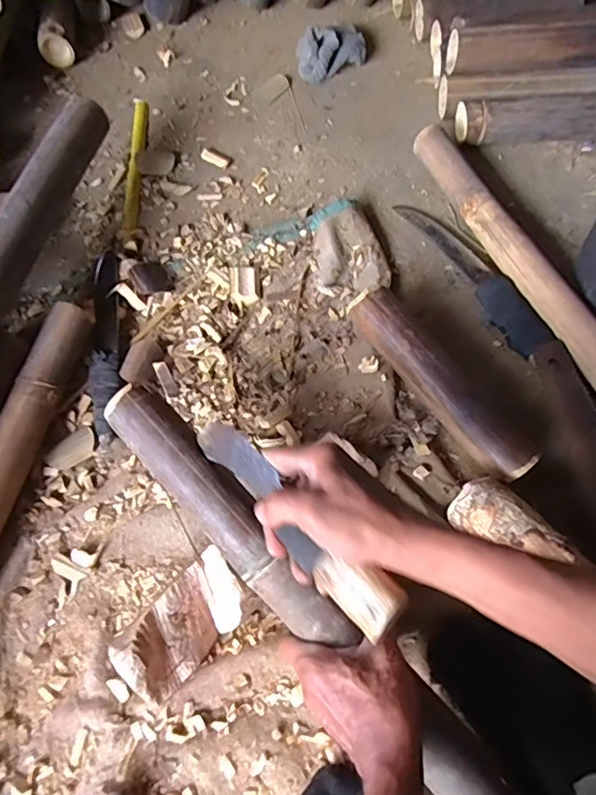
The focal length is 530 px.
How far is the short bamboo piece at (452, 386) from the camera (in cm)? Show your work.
Opposite edges: (361, 299), (524, 475)
True span ≈ 27.5 cm
Span in pixels = √((524 - 361)² + (475 - 299)²) = 240 px
Distance from the camera = focal length × true span / span in pixels = 530 × 27.5 / 240 = 60.7 cm
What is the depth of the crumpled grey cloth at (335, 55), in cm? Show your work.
Opposite edges: (296, 55), (367, 55)
True span ≈ 11.5 cm
Span in pixels = 367 - 296 = 71 px
Distance from the camera = focal length × true span / span in pixels = 530 × 11.5 / 71 = 85.8 cm
